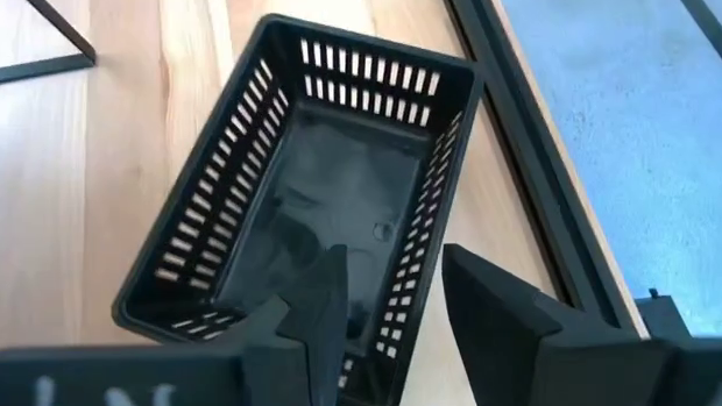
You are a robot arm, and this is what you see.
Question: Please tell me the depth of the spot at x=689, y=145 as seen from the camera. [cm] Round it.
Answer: 111 cm

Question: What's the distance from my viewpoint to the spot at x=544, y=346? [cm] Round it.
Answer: 6 cm

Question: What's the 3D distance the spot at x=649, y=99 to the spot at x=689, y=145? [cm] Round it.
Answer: 18 cm

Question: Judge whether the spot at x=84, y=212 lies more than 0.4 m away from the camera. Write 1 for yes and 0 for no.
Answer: 0

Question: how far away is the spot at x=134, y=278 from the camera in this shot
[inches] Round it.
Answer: 6 in

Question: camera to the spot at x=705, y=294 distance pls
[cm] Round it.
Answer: 97 cm

